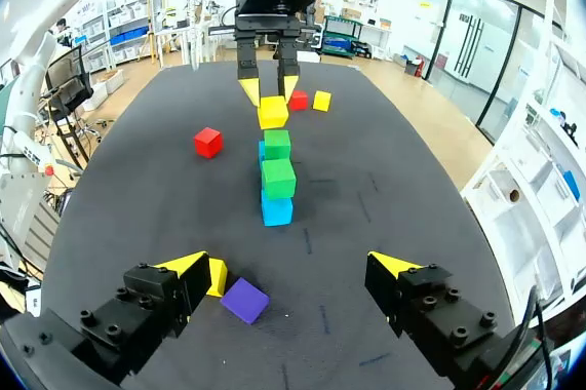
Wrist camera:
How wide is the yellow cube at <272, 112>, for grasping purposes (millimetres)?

It's about 36 millimetres across.

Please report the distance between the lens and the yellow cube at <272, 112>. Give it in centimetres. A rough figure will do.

About 24 centimetres.

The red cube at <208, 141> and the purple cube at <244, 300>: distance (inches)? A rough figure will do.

They're about 8 inches apart.

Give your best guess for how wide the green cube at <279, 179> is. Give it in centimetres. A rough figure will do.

Around 3 centimetres, I'd say.

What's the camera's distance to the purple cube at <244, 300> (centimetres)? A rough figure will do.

I'd say 15 centimetres.

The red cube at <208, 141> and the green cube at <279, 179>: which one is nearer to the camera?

The green cube is nearer the lens.

